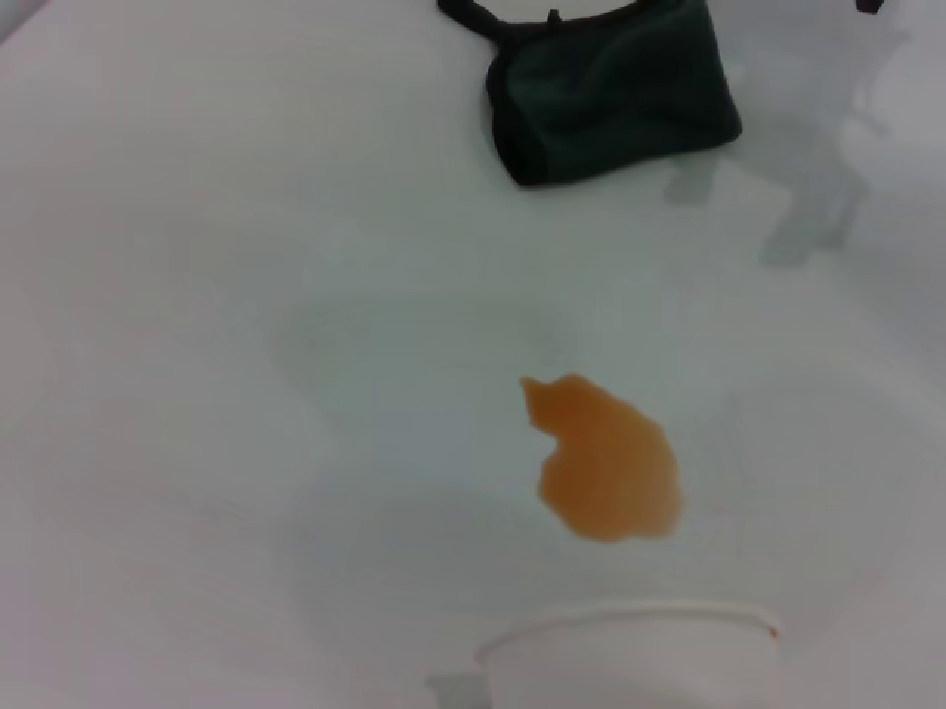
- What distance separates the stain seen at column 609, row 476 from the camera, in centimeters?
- 30.0 cm
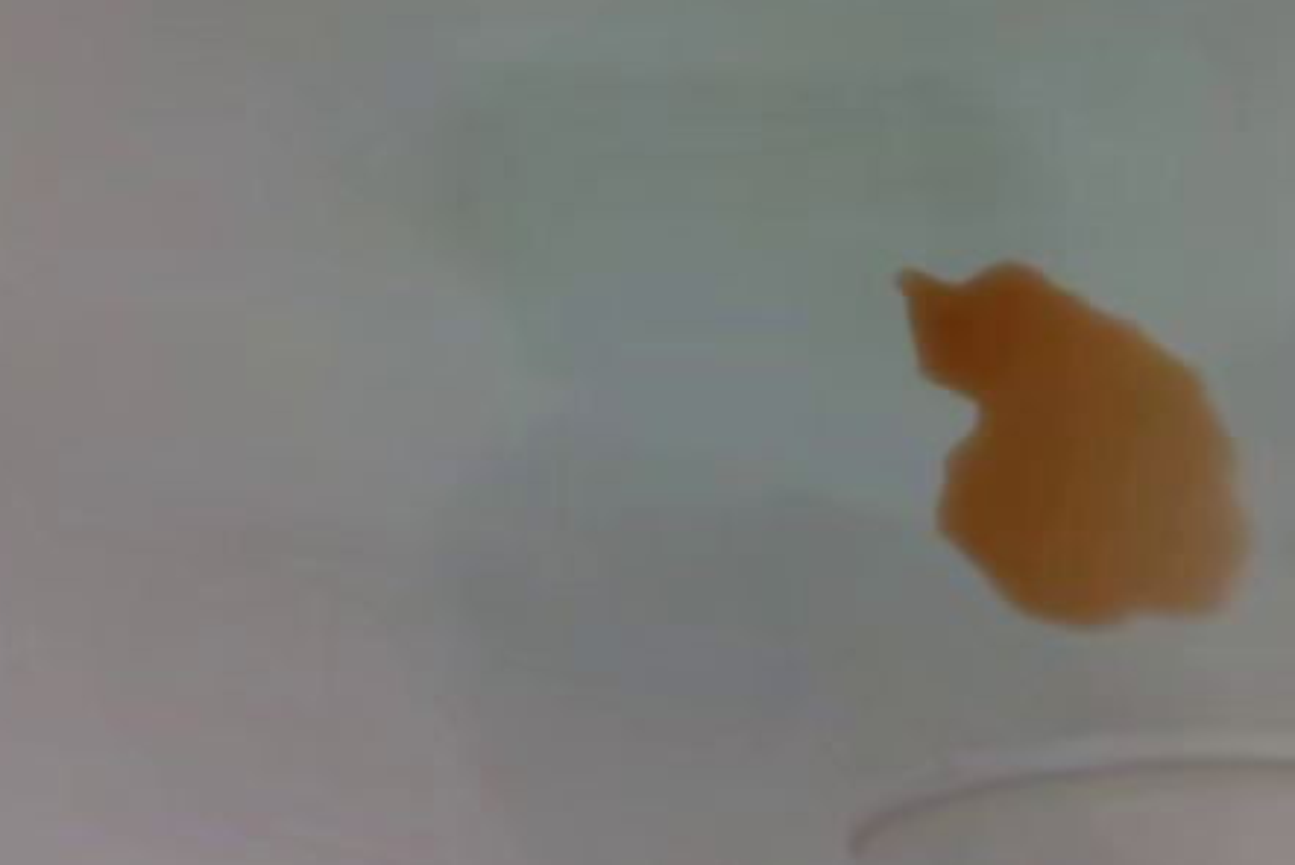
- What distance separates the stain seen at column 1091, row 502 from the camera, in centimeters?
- 27.7 cm
